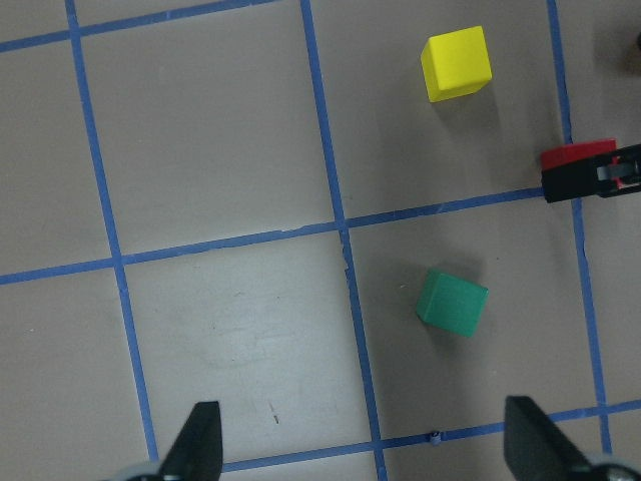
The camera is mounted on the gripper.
Estimate depth: the spot at pixel (x=44, y=145). Give it in inches. About 19.0 inches.
how far is it the spot at pixel (x=357, y=216) to the spot at pixel (x=44, y=145)
Give it in inches. About 13.1 inches.
Depth estimate for the spot at pixel (x=193, y=159), please. Give it in inches. About 18.9 inches.
So is the spot at pixel (x=357, y=216) further from the camera than 28 inches, would you say? (yes/no) No.
How far off is the spot at pixel (x=232, y=421) from whoever took this picture, in inches? About 19.5 inches.
Depth estimate for the spot at pixel (x=353, y=396), please. Give it in inches. About 19.4 inches.
